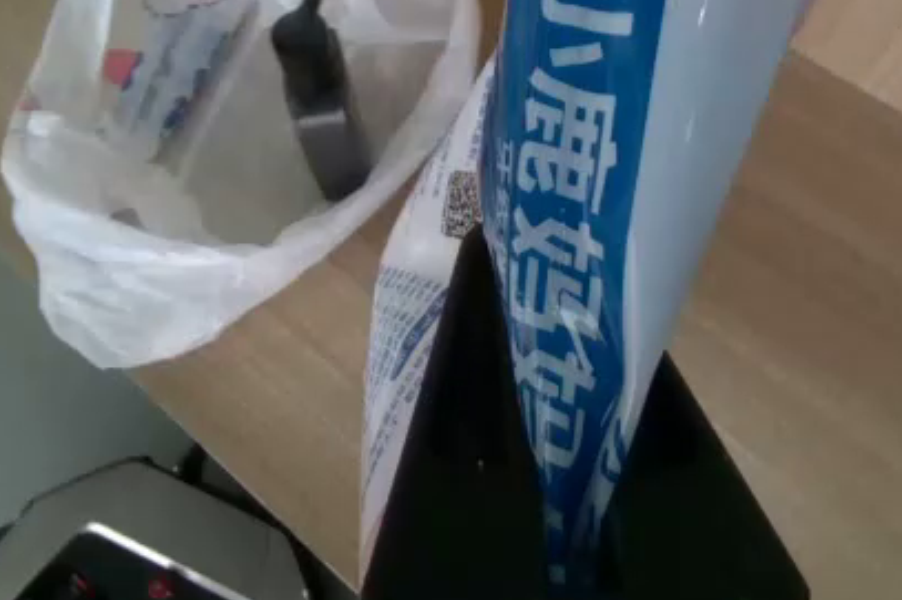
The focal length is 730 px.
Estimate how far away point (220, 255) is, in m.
0.40
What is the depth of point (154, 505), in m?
0.94
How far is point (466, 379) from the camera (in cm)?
8.4
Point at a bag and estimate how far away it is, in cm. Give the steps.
Pixel: (173, 213)
Endpoints: (55, 6), (362, 221)
Apparent span = √((362 − 55)² + (221 − 6)²) = 375 px
True span ≈ 24.5 cm
Depth = focal length × true span / apparent span = 730 × 24.5 / 375 = 47.7 cm
